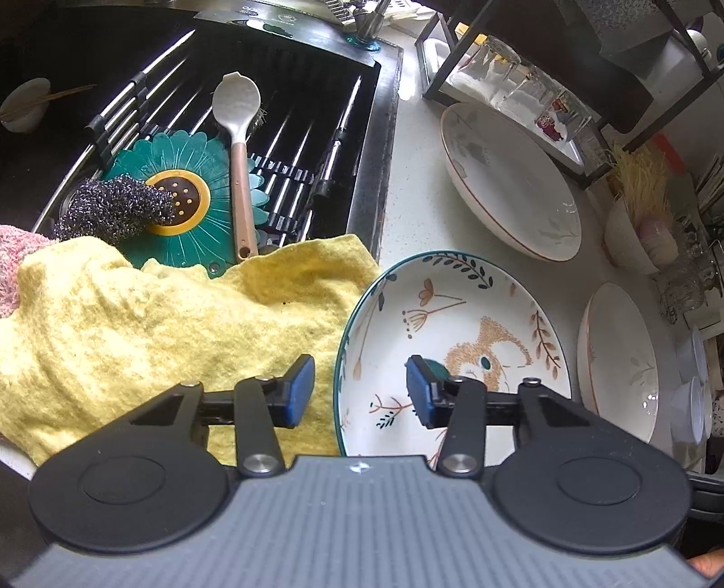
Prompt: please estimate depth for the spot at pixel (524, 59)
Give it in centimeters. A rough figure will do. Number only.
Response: 33

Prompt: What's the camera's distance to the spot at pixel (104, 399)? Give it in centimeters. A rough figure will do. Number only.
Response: 11

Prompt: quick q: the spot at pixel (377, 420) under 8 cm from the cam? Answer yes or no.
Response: no

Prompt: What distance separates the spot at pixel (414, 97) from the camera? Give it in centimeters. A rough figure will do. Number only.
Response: 33

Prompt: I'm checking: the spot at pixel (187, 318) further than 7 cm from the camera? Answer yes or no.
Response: yes

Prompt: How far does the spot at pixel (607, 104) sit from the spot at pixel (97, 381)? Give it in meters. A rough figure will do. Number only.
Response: 0.60

